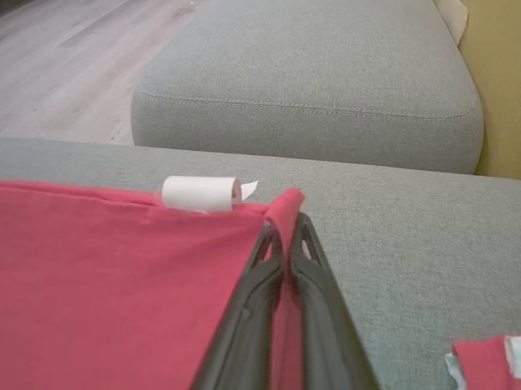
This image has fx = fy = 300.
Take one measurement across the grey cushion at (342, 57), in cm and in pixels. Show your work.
True size ≈ 50.2 cm
Opposite edges: (169, 43), (466, 68)
Size in the image = √((466 - 169)² + (68 - 43)²) = 298 px
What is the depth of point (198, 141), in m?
0.457
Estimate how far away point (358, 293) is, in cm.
18.7
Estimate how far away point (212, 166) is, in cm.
29.5
